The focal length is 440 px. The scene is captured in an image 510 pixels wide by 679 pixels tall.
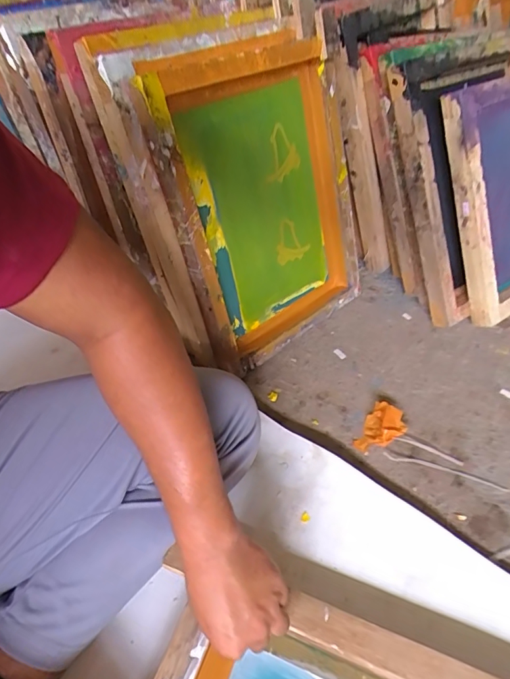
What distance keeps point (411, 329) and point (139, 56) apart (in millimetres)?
637

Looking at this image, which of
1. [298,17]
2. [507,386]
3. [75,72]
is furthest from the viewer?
[507,386]

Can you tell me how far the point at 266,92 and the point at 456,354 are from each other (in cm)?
54.9

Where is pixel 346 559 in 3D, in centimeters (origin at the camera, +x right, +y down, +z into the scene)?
(11.5, 27.5, 55.2)

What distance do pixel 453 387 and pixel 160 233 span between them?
54.1 centimetres

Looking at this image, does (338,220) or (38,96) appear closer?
(38,96)

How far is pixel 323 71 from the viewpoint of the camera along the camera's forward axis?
0.681 metres

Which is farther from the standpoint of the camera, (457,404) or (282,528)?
(457,404)

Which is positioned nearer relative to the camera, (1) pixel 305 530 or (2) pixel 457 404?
(1) pixel 305 530

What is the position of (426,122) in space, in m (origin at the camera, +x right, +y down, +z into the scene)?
(0.285, -0.362, 0.737)

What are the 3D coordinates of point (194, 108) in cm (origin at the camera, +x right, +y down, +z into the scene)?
(-8.4, -32.0, 61.2)

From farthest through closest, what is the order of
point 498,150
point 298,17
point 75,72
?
1. point 498,150
2. point 298,17
3. point 75,72

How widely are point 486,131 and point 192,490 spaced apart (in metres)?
0.849

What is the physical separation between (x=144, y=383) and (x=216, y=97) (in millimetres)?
441

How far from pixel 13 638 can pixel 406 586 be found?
430 mm

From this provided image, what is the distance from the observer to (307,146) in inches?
29.44

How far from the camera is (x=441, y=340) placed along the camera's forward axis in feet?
2.736

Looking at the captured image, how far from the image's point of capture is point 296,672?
47.0 centimetres

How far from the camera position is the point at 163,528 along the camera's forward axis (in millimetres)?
482

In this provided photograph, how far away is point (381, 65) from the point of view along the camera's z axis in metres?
0.735

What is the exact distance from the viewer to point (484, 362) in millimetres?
791

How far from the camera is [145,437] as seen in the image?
0.403 m

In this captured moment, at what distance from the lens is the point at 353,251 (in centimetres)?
84.2
